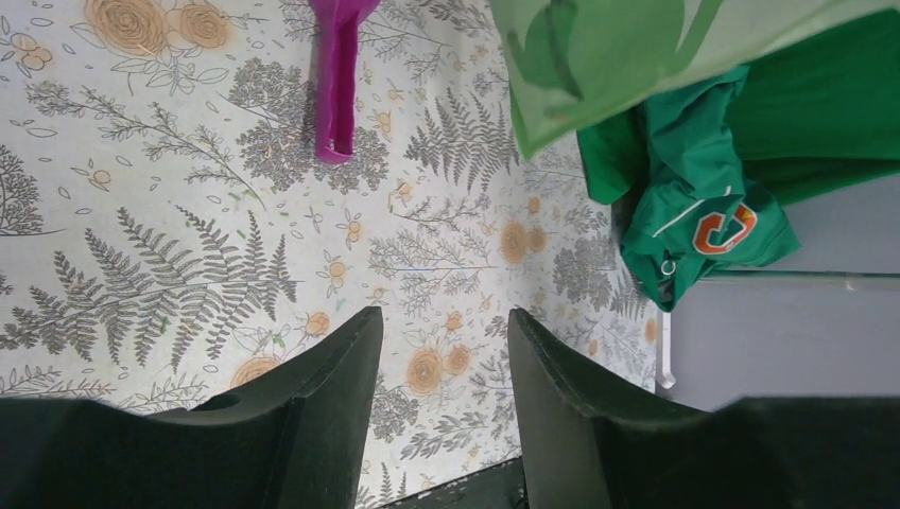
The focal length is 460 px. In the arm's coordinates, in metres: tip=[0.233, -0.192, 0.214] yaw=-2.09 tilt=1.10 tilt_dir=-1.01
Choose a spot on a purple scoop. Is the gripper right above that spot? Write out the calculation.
Purple scoop: at (332, 66)
Where the gripper would land: (235, 295)
Offset right in the image: about 0.054 m
Offset up in the image: about 0.163 m
Image right, in the arm's axes = (cos(yaw), sin(yaw)) = (cos(-2.09), sin(-2.09)) = (-0.496, -0.868)
Image up, in the arm's axes = (-sin(yaw), cos(yaw)) = (0.868, -0.496)
Move = offset right * image right + offset up * image up = 0.054 * (-0.496, -0.868) + 0.163 * (0.868, -0.496) = (0.115, -0.128) m
New position = tip + move = (0.233, -0.192) + (0.115, -0.128) = (0.348, -0.320) m
Distance to move = sqrt(0.115^2 + (-0.128)^2) = 0.172 m
Lined up (within 0.02 m)? 0.172 >= 0.02, so no
